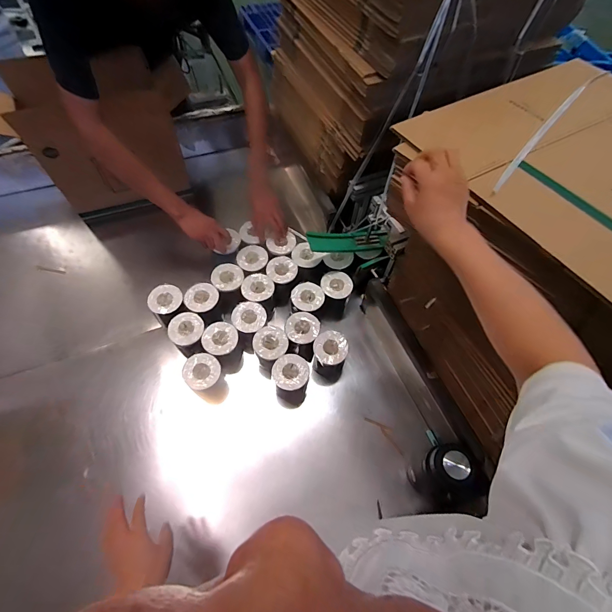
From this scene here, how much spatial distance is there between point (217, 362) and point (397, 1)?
0.829 m

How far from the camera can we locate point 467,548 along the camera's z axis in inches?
9.69

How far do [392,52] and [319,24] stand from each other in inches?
10.67

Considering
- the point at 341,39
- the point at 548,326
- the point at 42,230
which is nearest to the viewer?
the point at 548,326

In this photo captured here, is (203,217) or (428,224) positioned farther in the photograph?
(203,217)

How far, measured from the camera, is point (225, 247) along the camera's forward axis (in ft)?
3.363

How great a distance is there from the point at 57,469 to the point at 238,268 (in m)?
0.686

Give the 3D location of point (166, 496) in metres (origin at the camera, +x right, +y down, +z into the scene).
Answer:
(-0.346, 0.470, 0.858)

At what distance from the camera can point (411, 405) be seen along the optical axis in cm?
98.8

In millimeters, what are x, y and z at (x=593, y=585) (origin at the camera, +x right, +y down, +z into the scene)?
(147, 143, 178)

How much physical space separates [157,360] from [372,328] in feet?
2.078

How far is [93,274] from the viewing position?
111.1 centimetres

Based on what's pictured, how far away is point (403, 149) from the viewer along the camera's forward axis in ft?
2.033

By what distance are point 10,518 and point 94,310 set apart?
21.65 inches

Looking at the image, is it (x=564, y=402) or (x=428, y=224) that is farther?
(x=428, y=224)

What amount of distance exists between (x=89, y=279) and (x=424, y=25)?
110.9 cm

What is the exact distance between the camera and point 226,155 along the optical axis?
145.6 cm

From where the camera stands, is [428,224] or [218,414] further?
[218,414]

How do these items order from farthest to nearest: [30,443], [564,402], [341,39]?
[30,443]
[341,39]
[564,402]

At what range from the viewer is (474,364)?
747 mm

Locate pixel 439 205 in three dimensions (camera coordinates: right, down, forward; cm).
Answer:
(17.8, -13.3, 46.1)

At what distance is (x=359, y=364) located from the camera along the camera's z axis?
3.343ft

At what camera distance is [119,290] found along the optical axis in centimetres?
112.9
